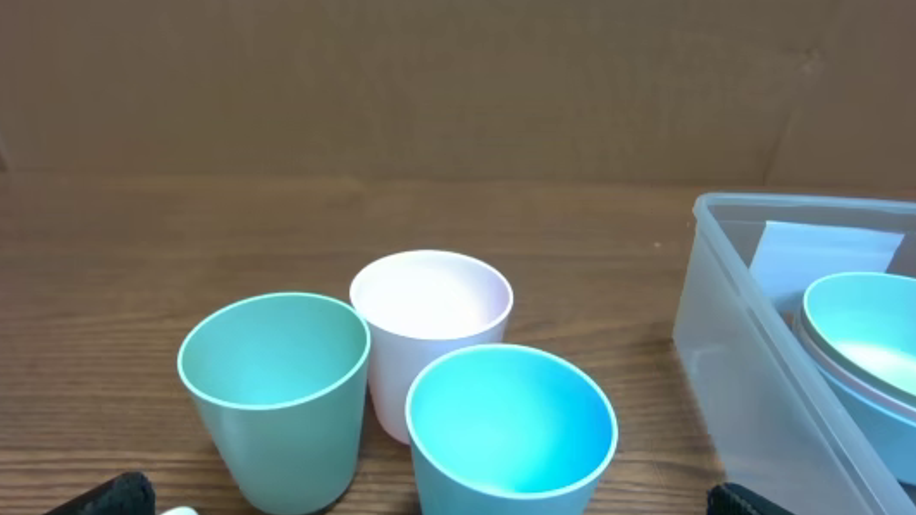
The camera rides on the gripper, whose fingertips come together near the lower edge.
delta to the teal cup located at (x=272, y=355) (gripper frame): 79 mm left; 71 mm down; 165 mm forward
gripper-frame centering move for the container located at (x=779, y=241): 207 mm right; 40 mm down
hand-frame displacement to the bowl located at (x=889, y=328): 277 mm right; 88 mm down; 226 mm forward
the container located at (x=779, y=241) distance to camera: 332 mm
